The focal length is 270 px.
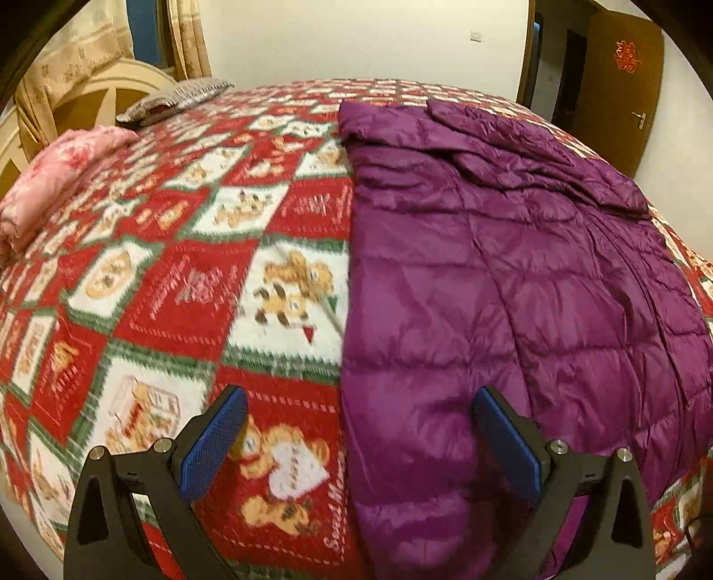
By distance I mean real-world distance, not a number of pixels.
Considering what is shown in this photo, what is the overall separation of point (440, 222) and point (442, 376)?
0.342 feet

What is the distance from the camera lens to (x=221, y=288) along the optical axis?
0.511 feet

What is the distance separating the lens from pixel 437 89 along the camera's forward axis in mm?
828

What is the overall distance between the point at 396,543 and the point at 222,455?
0.07 metres

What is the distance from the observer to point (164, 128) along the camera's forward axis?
1.978 feet

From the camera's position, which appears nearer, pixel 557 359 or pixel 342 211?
pixel 557 359

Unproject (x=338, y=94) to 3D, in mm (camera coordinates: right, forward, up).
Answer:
(-56, 590, 587)

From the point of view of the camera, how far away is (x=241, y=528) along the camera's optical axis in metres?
0.08

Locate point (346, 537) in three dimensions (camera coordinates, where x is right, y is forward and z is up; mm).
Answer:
(-5, 84, -95)

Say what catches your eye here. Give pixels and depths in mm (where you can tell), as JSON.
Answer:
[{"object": "purple quilted jacket", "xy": [513, 290], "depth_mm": 140}, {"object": "striped pillow", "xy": [178, 96]}, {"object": "folded pink quilt", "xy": [58, 179]}, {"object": "cream headboard", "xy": [112, 89]}]

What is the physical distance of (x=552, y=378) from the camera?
0.359ft

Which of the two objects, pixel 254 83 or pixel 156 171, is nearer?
pixel 156 171

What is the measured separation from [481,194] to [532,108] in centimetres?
445.9

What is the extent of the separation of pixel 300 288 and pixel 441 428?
10.6cm

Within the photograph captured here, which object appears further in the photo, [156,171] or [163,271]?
[156,171]

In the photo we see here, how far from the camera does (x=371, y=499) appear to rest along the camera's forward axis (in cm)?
8.7

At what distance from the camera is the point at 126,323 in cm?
13.3

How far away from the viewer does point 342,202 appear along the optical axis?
0.21 metres
